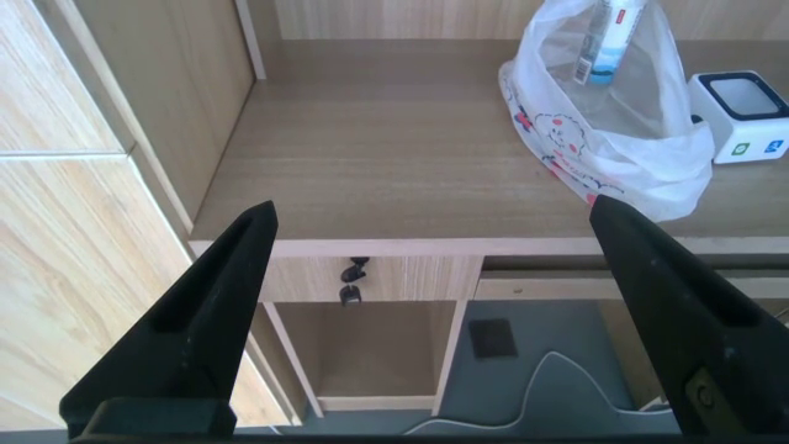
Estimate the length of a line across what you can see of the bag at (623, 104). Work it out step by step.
Physical size ≈ 20.3 cm
Edge pixels: (526, 143), (684, 81)
Size in the image = √((684 − 526)² + (143 − 81)²) = 170 px
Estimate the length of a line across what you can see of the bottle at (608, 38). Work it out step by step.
Physical size ≈ 5.3 cm
Edge pixels: (588, 30), (626, 47)
Size in the image = √((626 − 588)² + (47 − 30)²) = 42 px
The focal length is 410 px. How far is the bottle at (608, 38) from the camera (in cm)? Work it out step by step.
Distance = focal length × physical size ÷ size in the image = 410 × 5.3 ÷ 42 = 51.7 cm
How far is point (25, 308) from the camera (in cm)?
51.7
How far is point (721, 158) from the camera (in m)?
0.506
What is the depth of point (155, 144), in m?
0.365
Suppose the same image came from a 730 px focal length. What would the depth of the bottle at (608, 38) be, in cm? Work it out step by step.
Distance = focal length × physical size ÷ size in the image = 730 × 5.3 ÷ 42 = 92.1 cm
